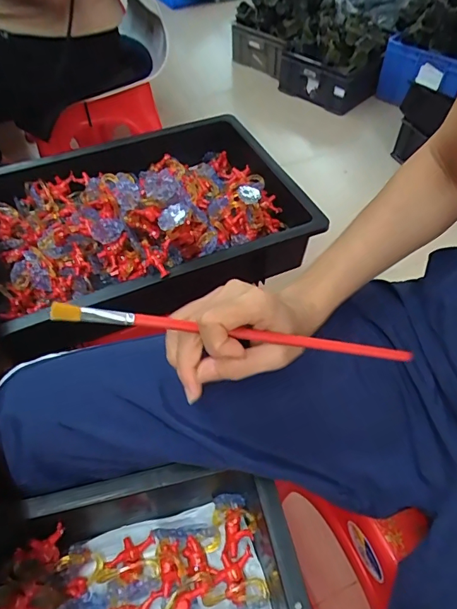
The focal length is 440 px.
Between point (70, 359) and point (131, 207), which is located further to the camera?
point (131, 207)

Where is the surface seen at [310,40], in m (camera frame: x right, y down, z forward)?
(0.362, -1.171, 1.936)

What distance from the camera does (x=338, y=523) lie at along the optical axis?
1.606 ft

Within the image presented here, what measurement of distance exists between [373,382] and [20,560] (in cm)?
33.9

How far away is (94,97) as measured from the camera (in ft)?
3.274

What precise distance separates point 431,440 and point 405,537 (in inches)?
4.68

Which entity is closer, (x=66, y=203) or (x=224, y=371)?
(x=224, y=371)

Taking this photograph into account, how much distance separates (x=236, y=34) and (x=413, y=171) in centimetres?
202.6

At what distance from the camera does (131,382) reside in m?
0.340

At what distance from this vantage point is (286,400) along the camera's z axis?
0.368 m

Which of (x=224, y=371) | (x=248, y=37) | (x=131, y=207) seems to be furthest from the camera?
(x=248, y=37)

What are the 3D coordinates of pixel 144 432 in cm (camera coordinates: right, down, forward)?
(-6.5, 10.0, 34.0)

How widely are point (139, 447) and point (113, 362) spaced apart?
2.77 inches

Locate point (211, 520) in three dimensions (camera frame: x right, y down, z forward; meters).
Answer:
(-0.017, 0.211, 0.427)

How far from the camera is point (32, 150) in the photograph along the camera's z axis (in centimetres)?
175.2

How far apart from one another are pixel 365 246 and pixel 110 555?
1.223ft

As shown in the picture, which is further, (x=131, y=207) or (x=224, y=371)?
(x=131, y=207)

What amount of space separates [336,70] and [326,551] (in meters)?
1.789

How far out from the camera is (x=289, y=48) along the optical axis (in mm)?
1948

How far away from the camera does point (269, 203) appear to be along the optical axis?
0.655m

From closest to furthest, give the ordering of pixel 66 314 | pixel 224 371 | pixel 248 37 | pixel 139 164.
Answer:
pixel 66 314, pixel 224 371, pixel 139 164, pixel 248 37

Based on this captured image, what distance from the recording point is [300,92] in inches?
78.04

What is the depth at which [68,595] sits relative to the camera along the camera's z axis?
14.95 inches
